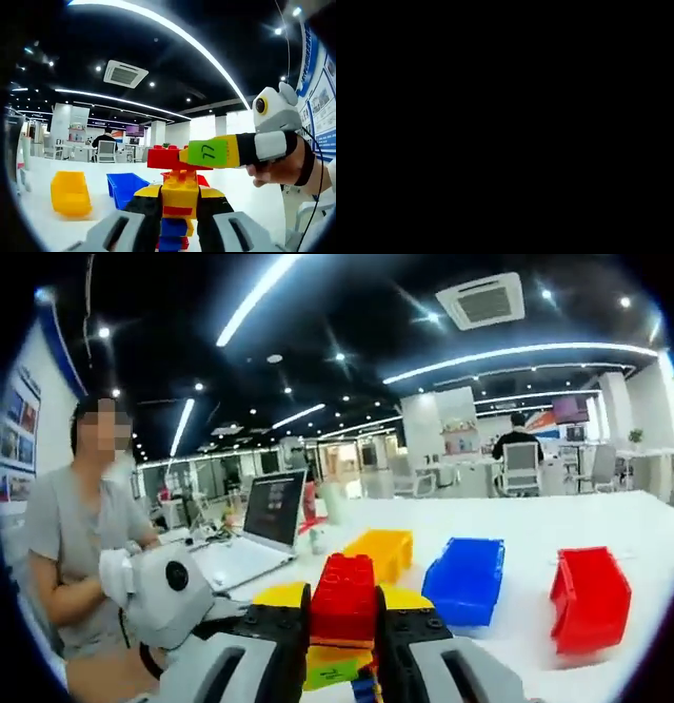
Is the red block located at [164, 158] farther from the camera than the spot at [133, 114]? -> no
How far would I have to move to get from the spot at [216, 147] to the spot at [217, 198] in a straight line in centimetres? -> 4
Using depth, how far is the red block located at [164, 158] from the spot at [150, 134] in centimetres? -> 596
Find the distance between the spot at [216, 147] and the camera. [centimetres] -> 8
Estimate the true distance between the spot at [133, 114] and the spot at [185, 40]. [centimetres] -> 470
